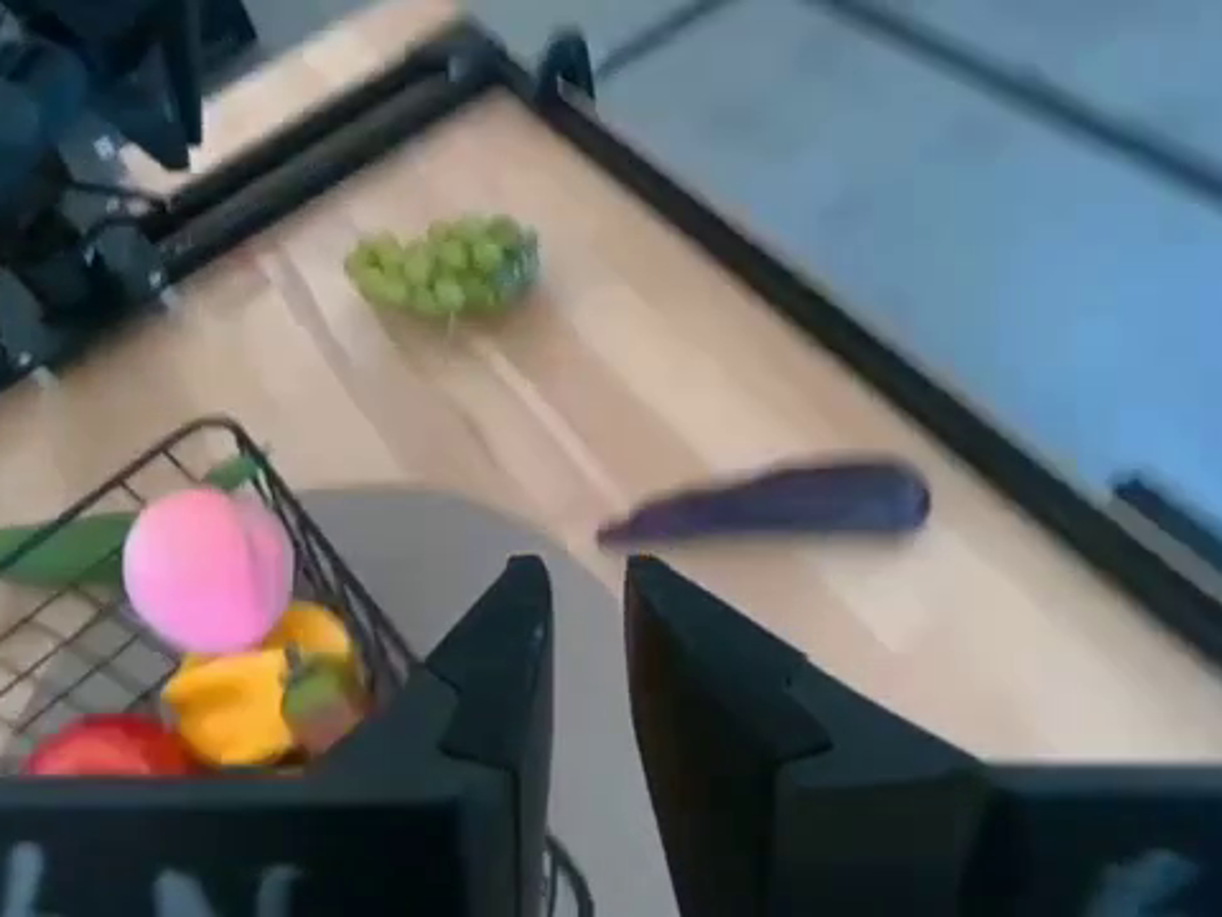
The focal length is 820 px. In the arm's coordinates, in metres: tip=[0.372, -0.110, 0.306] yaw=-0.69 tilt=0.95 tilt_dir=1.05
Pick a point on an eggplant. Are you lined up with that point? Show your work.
Eggplant: at (775, 500)
Where the gripper would land, going straight down: (681, 858)
Error right in the picture ~ 0.065 m
Error up in the picture ~ 0.160 m
Picture right, in the arm's axes = (cos(yaw), sin(yaw)) = (cos(-0.69), sin(-0.69)) = (0.771, -0.637)
Picture up, in the arm's axes = (-sin(yaw), cos(yaw)) = (0.637, 0.771)
Move = error right * picture right + error up * picture up = 0.065 * (0.771, -0.637) + 0.160 * (0.637, 0.771) = (0.152, 0.082) m
Goal = tip + move = (0.372, -0.110) + (0.152, 0.082) = (0.524, -0.028) m
Length of the move = sqrt(0.152**2 + 0.082**2) = 0.173 m
Lined up (within 0.02 m)? 0.173 >= 0.02, so no
